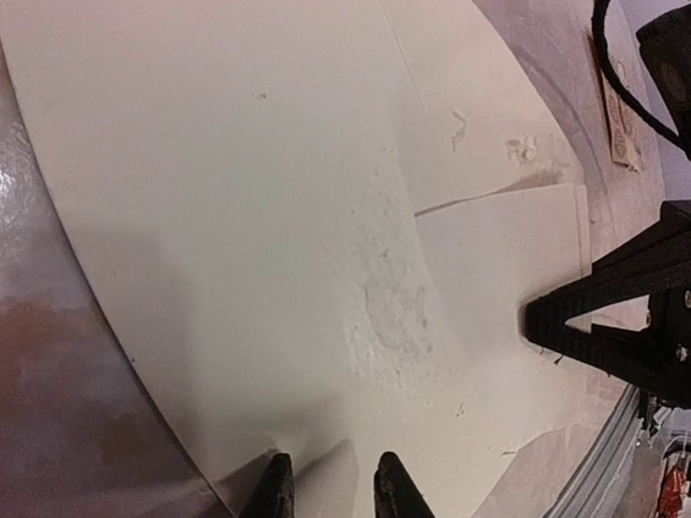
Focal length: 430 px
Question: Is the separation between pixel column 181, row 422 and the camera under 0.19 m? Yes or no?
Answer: yes

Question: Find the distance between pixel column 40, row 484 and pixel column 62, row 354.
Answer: Looks like 2.8 cm.

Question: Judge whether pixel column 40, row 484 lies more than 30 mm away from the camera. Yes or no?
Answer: yes

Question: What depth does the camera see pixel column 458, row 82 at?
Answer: Roughly 14.4 cm from the viewpoint.

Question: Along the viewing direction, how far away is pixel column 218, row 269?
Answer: The depth is 8.8 cm.

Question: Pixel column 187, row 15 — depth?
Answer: Roughly 8.3 cm from the viewpoint.

